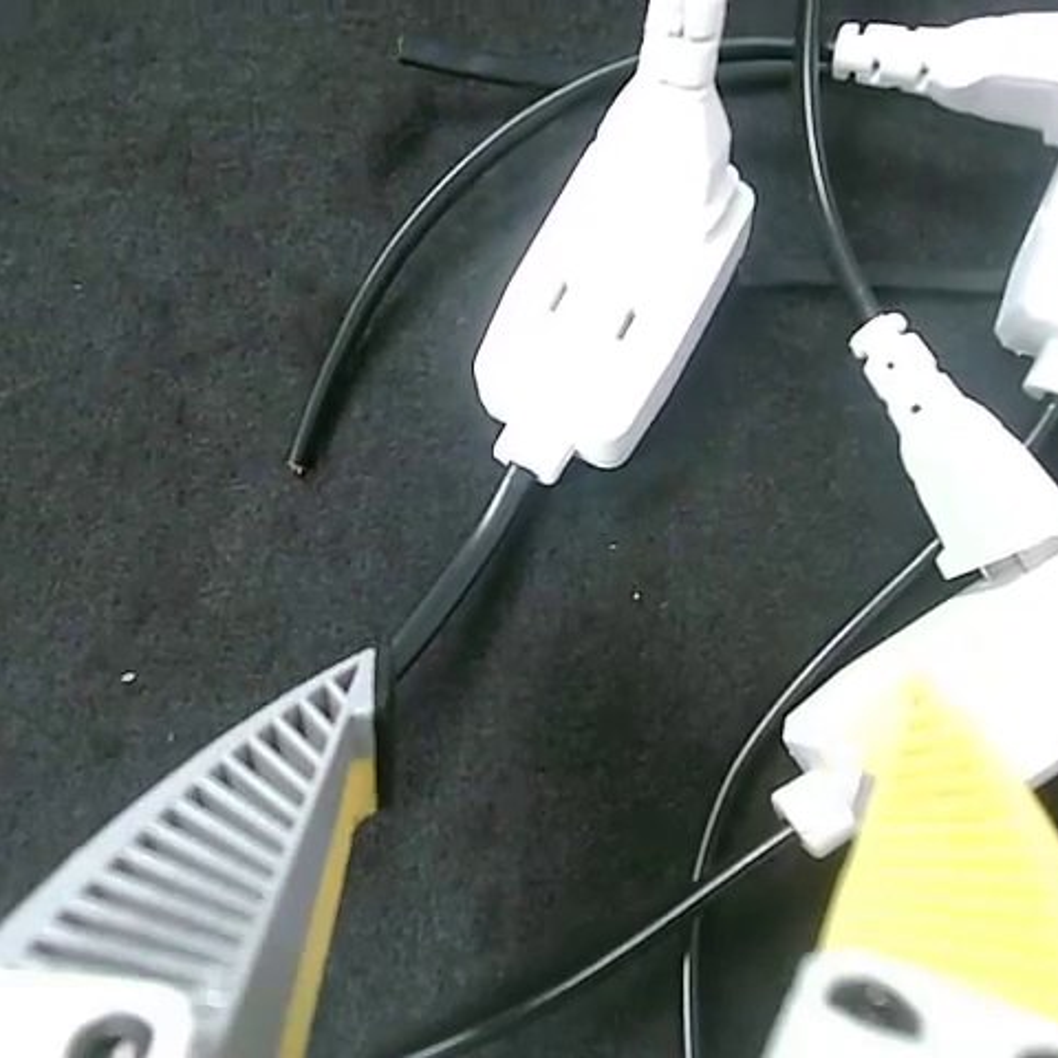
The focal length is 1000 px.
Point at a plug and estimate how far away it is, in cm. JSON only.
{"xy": [620, 281], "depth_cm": 15.9}
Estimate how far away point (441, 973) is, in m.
0.158
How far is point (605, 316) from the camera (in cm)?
16.0
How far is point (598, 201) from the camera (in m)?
0.161
